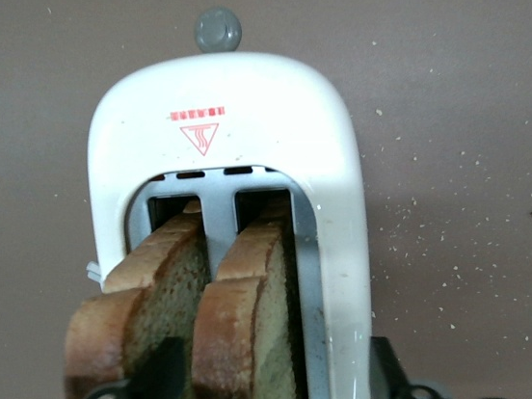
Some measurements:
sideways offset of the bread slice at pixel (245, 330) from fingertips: Left by 7 millimeters
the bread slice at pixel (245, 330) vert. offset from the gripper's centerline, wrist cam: Up by 27 millimeters
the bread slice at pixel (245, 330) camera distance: 119 millimeters
